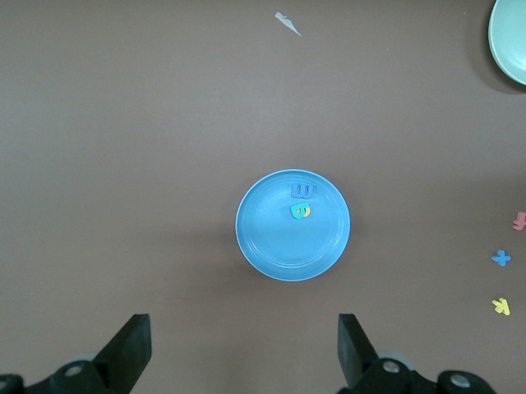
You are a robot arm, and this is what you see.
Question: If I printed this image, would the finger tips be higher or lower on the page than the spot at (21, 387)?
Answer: Higher.

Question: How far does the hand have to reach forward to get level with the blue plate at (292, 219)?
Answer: 0.404 metres.

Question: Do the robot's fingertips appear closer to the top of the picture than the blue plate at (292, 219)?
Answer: No.

